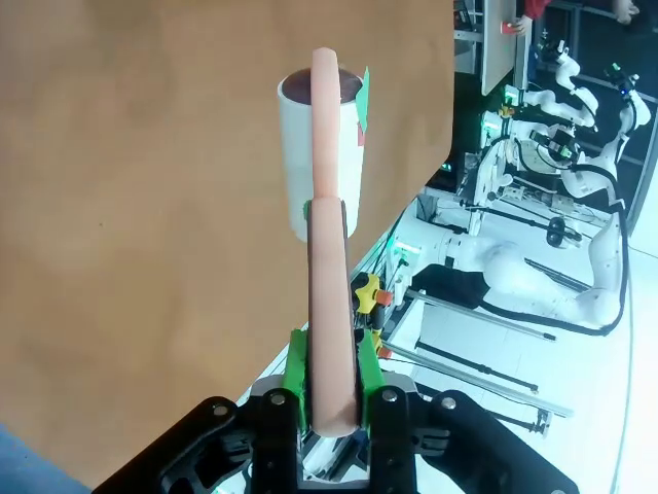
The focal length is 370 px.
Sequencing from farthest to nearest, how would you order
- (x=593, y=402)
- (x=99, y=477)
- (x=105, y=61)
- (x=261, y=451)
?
1. (x=593, y=402)
2. (x=99, y=477)
3. (x=105, y=61)
4. (x=261, y=451)

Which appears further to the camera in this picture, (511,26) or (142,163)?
(511,26)

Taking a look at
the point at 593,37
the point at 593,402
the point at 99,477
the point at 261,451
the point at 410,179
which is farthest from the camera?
the point at 593,37

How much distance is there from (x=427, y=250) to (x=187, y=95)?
0.89 meters

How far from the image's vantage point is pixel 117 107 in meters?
0.25

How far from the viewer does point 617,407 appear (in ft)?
7.88

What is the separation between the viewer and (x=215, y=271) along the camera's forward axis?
410 mm

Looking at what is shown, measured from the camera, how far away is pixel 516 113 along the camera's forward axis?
7.573 feet

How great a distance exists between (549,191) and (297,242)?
5.10 m

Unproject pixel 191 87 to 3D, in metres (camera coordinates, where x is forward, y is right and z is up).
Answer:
(0.310, -0.127, 0.154)

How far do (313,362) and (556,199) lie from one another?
5412mm

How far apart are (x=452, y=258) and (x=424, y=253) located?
0.09 metres

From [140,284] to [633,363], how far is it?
13.238 feet

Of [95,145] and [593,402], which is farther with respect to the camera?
[593,402]

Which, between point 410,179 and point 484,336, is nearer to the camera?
point 410,179

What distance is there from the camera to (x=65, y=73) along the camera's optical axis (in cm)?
20.4

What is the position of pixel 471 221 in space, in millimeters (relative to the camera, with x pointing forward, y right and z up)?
(2156, 875, 189)

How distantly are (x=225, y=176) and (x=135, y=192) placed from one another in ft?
0.36

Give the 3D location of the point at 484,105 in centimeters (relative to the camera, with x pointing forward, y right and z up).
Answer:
(181.1, 85.9, 80.7)

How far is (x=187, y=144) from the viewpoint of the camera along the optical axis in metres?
0.33

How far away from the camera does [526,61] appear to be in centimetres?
311.9

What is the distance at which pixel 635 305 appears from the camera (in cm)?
307.1

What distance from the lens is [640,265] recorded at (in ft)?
11.28
